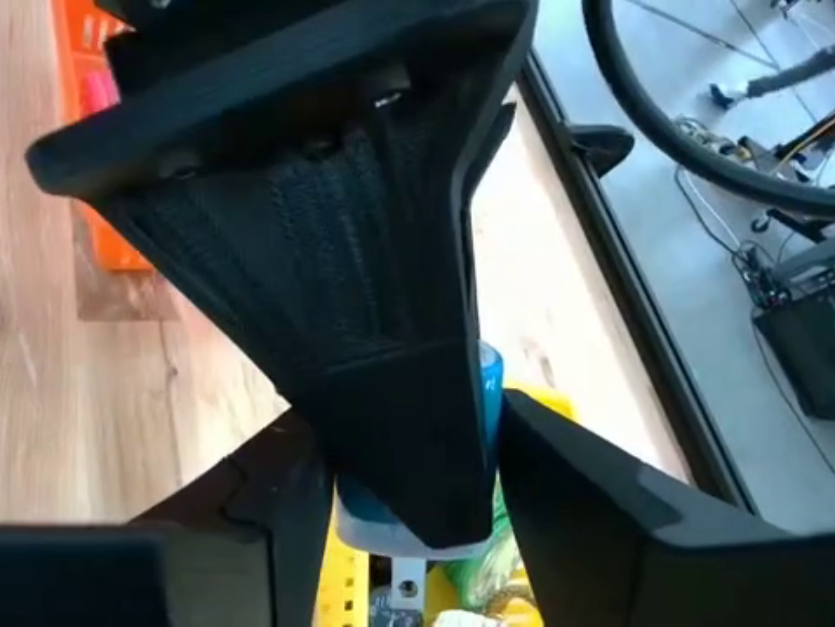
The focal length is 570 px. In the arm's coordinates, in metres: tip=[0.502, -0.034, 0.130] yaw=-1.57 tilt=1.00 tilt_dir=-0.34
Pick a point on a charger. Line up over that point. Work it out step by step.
Charger: pixel (378, 525)
Spot straight below the gripper: (220, 542)
Offset right in the image: about -0.007 m (as if seen from straight overhead; perspective puts the point's pixel right of the landing spot)
Offset up in the image: about -0.021 m (as if seen from straight overhead; perspective puts the point's pixel above the landing spot)
Image right, in the arm's axes = (cos(yaw), sin(yaw)) = (cos(-1.57), sin(-1.57)) = (0.001, -1.000)
Image up, in the arm's axes = (-sin(yaw), cos(yaw)) = (1.000, 0.001)
Move = offset right * image right + offset up * image up = -0.007 * (0.001, -1.000) + (-0.021) * (1.000, 0.001) = (-0.021, 0.007) m
Target = tip + move = (0.502, -0.034) + (-0.021, 0.007) = (0.481, -0.027) m
Length of the move = sqrt((-0.021)^2 + 0.007^2) = 0.022 m
Already lined up (within 0.02 m)? 0.022 >= 0.02, so no
